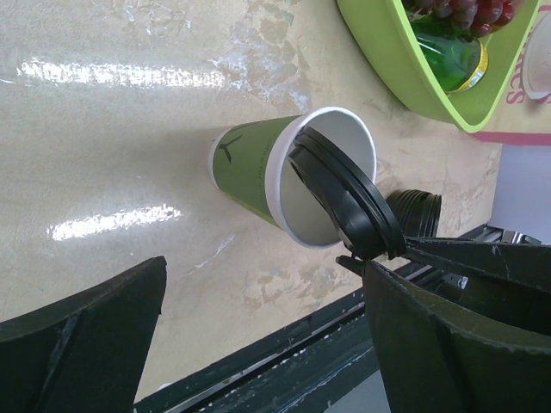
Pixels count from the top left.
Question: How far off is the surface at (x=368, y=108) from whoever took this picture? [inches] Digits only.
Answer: 15.1

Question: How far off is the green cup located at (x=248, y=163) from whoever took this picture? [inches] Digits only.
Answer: 8.1

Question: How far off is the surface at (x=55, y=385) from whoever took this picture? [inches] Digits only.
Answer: 2.9

